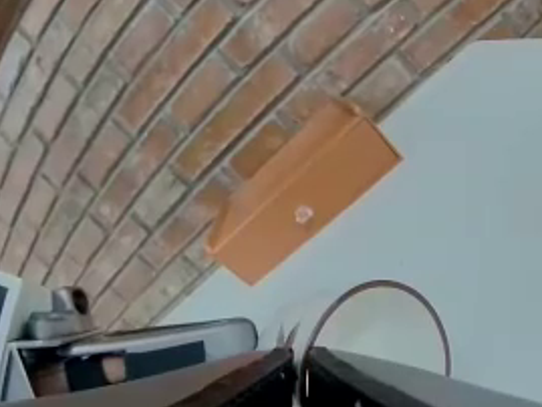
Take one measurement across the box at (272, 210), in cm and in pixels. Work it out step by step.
Real size ≈ 23.9 cm
Edges: (217, 259), (373, 123)
Size in pixels = sqrt((373 - 217)^2 + (259 - 123)^2) = 207 px
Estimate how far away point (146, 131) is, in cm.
43.6
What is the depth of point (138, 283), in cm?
55.8
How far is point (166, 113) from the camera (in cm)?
42.7
